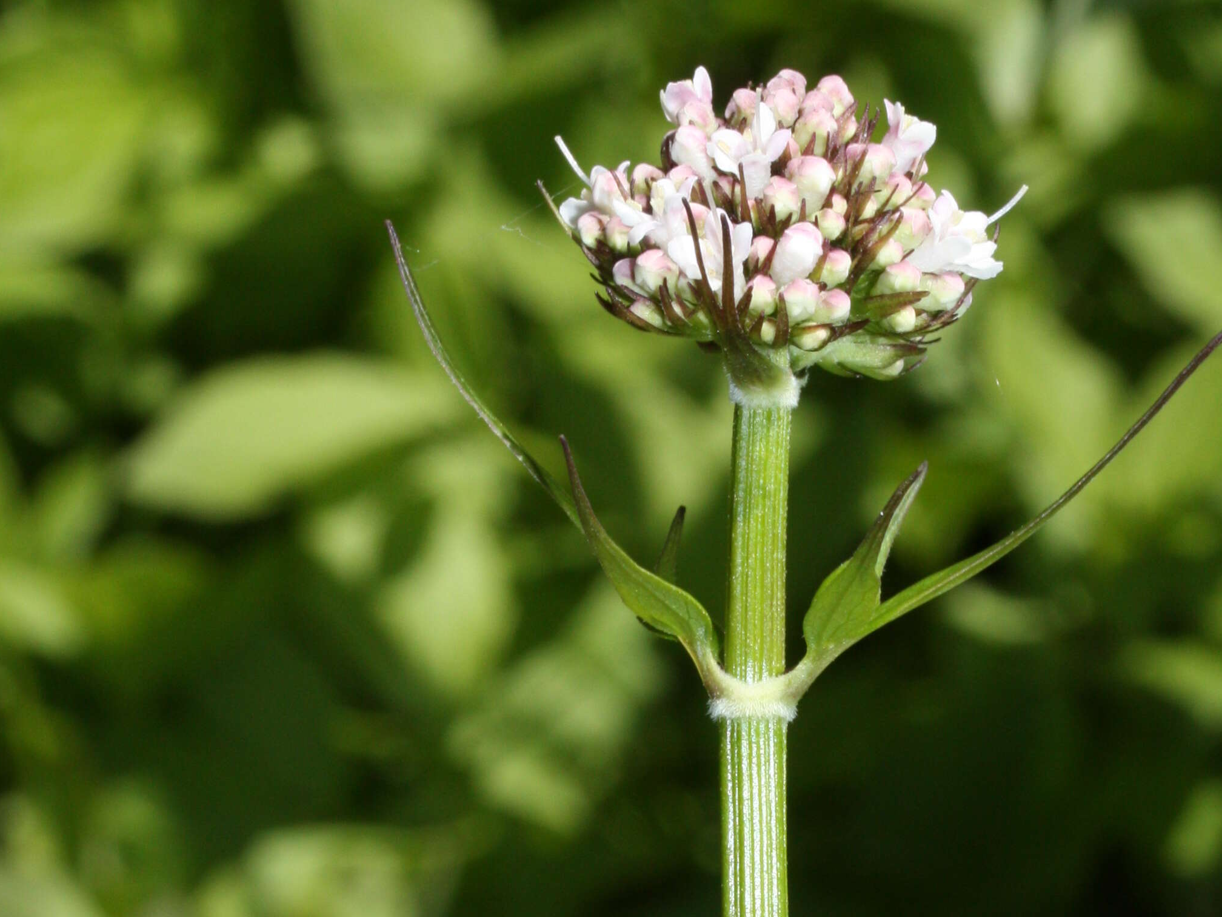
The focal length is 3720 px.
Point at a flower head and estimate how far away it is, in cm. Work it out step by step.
Location: (785, 228)
Edge pixels: (567, 202), (997, 259)
Size in the image = sqrt((997 - 567)^2 + (259 - 202)^2) = 434 px
Real size: about 3.9 cm
Depth = focal length * real size / size in the image = 3720 * 3.9 / 434 = 33.4 cm
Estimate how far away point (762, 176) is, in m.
0.332
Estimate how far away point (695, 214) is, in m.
0.328
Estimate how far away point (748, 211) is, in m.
0.332
